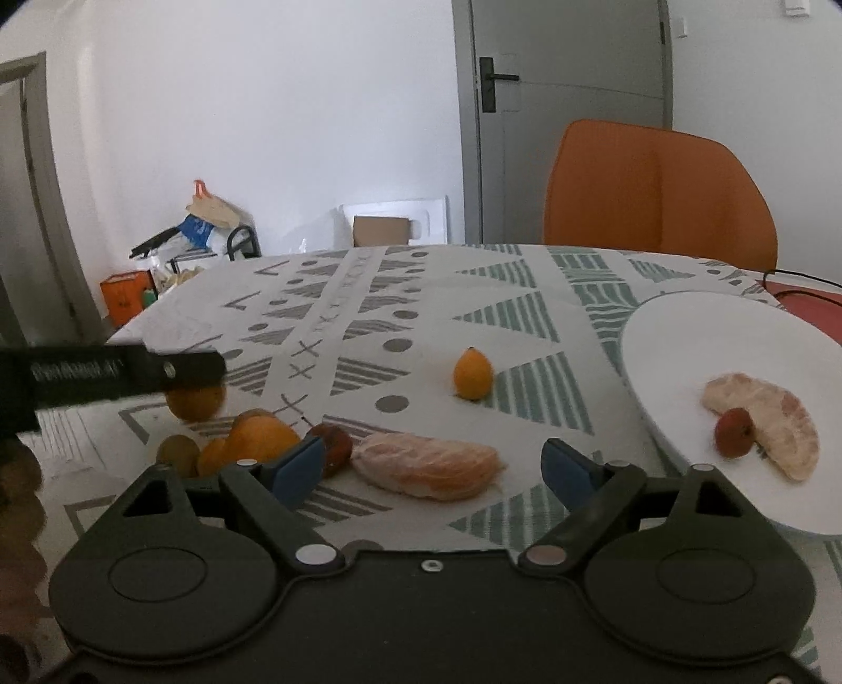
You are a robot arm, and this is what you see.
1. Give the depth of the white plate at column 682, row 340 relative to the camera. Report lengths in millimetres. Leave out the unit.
217
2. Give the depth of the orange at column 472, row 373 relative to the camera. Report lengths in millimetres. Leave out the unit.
217
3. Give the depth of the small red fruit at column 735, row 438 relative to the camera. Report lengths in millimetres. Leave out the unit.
148
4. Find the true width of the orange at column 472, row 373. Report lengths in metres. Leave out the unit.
0.022
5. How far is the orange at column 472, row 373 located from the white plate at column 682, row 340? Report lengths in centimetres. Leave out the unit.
14.0
